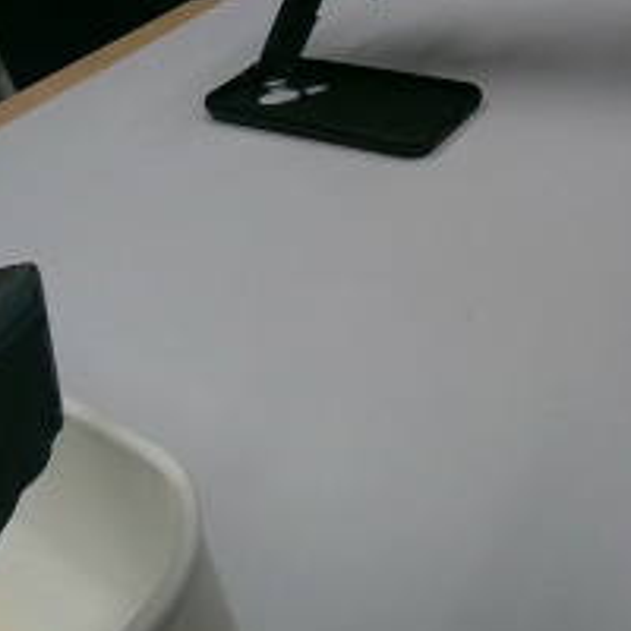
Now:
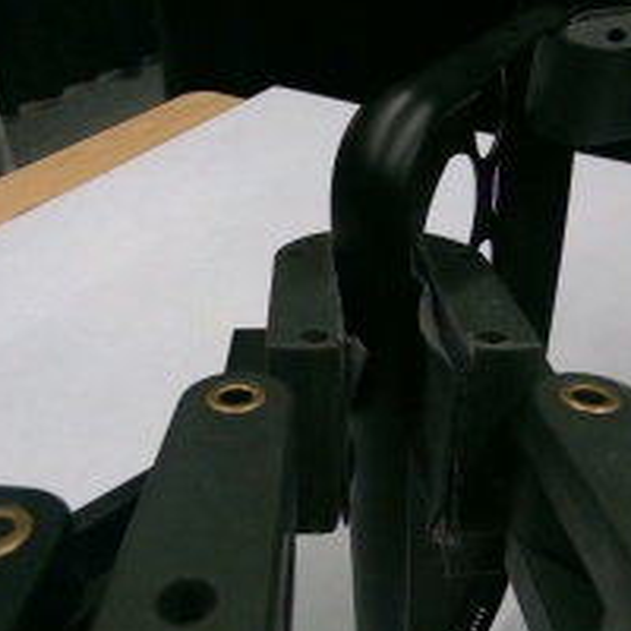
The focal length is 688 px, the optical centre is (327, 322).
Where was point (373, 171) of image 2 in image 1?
moved
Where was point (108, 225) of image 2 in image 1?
[137, 86]
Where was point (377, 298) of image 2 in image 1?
moved
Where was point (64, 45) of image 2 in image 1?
[66, 26]
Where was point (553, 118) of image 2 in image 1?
moved
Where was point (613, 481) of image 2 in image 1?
on the gripper
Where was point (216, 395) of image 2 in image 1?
on the gripper
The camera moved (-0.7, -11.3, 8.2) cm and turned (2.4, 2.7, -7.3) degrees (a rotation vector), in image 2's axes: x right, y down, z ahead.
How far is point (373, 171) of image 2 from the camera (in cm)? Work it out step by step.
Match in image 1: it moved, so can't triangulate
Depth by eye ≈ 9.0 cm
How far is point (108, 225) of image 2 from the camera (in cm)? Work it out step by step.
Match in image 1: (137, 86)
Lens distortion: small
With the camera's turn undone = (137, 86) rotated by (-2.4, -2.7, 7.3) degrees = (135, 91)
Shift in y = 91 − 225 = -134 px
Pixels from centre = 91 − 322 = -231 px
Depth = (focal length × move down − pixels from centre × move ahead) / shift = (688 × (-11.3) − (-231) × 8.2) / (-134) = (-7774.4 − (-1894.2)) / (-134) = -5880.2 / (-134) = 43.9 cm
